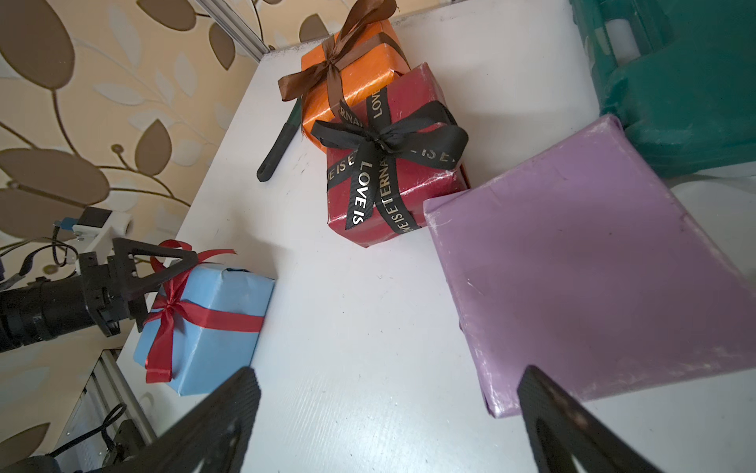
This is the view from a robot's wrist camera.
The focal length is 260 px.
Which direction and how far sideways to align the fingertips with the lilac box at (x=593, y=266)? right by 11.8 centimeters
How far should the end effector advance along its axis to be level with the lilac box at (x=593, y=266)? 6.5 centimeters
